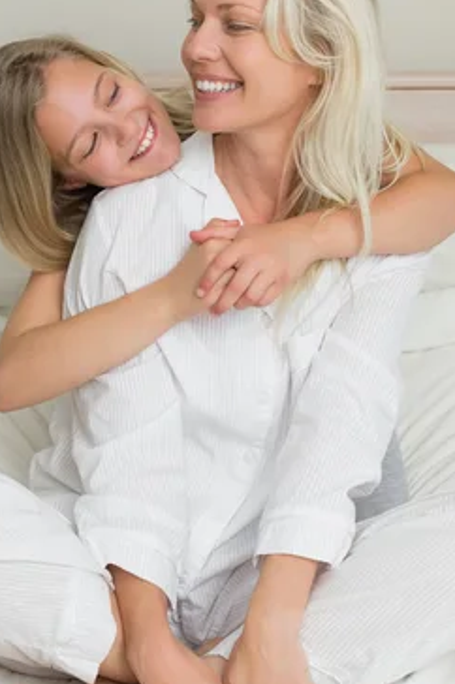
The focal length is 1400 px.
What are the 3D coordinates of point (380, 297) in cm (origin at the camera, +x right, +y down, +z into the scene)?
(14, -4, 126)

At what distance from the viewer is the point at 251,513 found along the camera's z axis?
1.23m

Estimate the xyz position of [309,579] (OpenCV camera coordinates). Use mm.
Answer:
(63, 184, 1097)

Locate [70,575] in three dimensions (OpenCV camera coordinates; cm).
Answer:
(-12, 18, 108)

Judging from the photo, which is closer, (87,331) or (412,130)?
(87,331)

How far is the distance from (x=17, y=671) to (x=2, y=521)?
15 cm

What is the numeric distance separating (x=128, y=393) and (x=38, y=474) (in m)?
0.17

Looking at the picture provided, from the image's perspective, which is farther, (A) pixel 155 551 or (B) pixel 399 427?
(B) pixel 399 427

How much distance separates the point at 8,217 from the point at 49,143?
8cm

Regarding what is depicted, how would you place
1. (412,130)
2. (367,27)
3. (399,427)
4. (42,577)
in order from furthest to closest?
(412,130) > (399,427) > (367,27) > (42,577)

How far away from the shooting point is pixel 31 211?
1314 millimetres

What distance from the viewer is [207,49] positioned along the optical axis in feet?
4.02

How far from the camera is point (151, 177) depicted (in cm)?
132

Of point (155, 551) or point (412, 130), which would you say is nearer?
point (155, 551)

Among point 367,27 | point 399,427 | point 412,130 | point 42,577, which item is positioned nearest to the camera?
point 42,577

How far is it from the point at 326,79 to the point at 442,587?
0.47m

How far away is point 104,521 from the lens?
1173 mm

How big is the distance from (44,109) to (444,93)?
3.00 feet

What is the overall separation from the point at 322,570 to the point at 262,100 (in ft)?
1.36

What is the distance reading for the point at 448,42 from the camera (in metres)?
2.18

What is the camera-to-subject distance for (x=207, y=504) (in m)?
1.23

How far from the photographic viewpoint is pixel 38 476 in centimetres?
133

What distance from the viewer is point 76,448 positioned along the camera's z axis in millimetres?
1251
